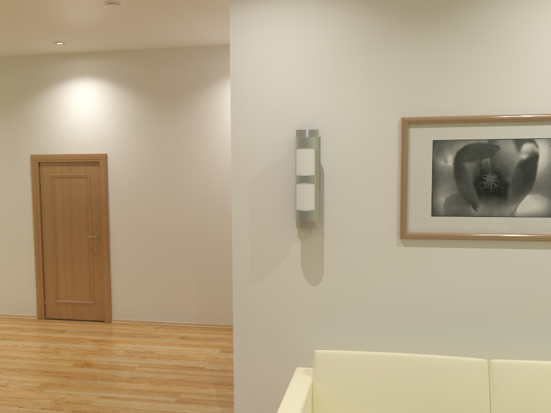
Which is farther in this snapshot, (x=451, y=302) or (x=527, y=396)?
(x=451, y=302)

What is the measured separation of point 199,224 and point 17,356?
2.43m

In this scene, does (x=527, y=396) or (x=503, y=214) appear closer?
(x=527, y=396)

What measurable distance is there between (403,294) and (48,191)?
536 centimetres

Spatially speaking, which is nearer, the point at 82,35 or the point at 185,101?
the point at 82,35

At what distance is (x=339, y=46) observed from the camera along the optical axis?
11.2 feet

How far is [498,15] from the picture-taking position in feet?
10.6

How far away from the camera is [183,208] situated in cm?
698

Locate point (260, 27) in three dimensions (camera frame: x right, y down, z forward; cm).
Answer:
(-9, -106, 348)

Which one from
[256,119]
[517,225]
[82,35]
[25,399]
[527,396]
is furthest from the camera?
[82,35]

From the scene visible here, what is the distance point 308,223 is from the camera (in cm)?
345

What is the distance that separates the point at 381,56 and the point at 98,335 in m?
4.84

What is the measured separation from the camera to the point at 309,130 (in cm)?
342

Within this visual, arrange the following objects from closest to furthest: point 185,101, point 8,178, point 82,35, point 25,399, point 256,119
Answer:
1. point 256,119
2. point 25,399
3. point 82,35
4. point 185,101
5. point 8,178

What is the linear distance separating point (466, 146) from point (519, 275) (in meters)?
0.79

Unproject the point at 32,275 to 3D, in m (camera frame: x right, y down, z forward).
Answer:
(-3.13, 0.89, 7.40)

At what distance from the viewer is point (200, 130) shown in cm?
689

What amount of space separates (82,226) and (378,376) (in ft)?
16.9

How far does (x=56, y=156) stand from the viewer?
7219mm

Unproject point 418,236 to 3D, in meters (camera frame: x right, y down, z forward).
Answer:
(0.82, 0.18, 3.36)

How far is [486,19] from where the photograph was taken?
325cm

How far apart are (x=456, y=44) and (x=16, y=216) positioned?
19.8 feet

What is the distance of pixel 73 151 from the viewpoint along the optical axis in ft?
23.6
